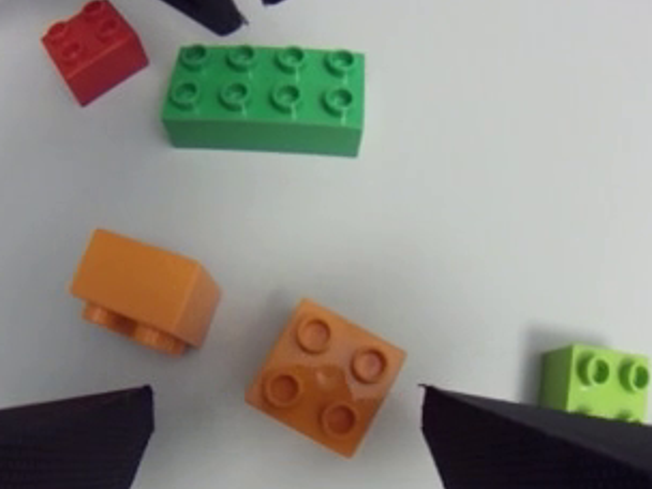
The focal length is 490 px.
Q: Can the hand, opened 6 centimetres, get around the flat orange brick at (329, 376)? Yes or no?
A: yes
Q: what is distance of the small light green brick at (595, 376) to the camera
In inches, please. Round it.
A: approx. 5 inches
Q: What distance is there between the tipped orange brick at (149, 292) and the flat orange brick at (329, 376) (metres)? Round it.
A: approx. 0.05 metres
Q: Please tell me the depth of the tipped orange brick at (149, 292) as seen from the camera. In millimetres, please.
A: approx. 116 millimetres
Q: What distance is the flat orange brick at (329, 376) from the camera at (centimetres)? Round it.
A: approx. 12 centimetres
